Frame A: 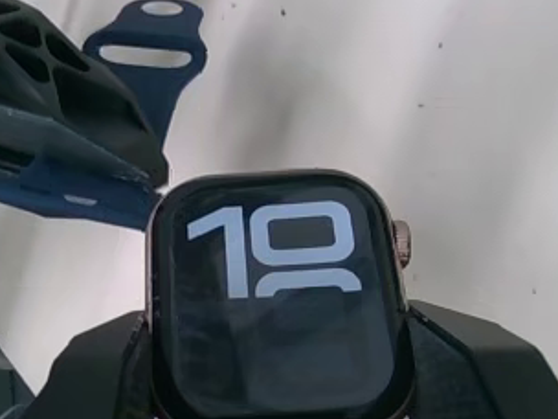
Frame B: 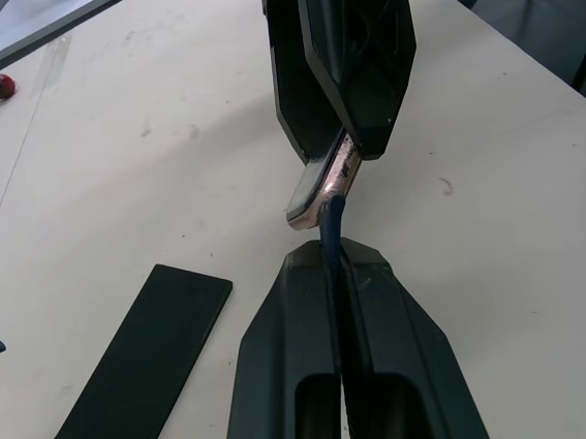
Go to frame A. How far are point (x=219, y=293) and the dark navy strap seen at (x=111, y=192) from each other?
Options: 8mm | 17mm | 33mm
33mm
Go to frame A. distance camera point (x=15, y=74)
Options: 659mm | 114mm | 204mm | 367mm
114mm
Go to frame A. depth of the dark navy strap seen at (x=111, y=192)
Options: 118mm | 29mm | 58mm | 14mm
118mm
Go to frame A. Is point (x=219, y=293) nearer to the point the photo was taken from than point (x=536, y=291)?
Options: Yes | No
Yes
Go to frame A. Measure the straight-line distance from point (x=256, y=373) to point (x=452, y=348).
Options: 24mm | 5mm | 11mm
24mm
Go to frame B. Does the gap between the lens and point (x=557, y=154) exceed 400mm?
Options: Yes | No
No
